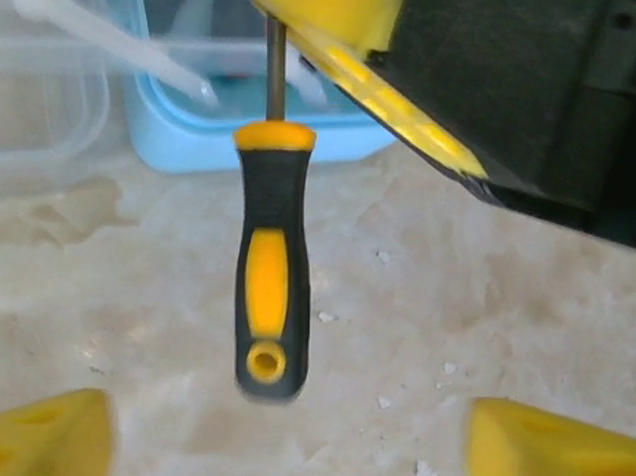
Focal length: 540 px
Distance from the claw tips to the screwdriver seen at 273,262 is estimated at 1.3 in.
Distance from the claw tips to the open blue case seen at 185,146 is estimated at 5.7 in.
